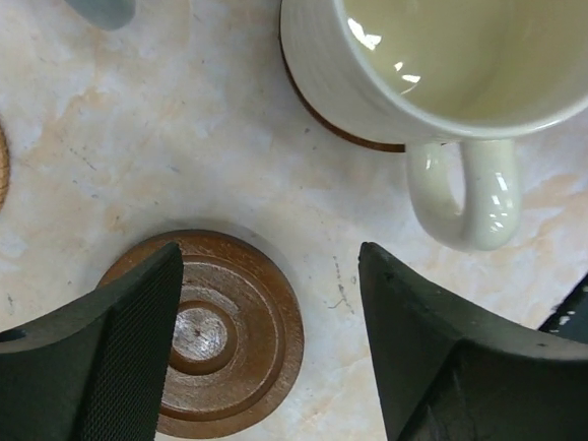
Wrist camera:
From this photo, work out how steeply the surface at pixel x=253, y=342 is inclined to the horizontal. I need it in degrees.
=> 7
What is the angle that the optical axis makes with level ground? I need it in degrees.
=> 77
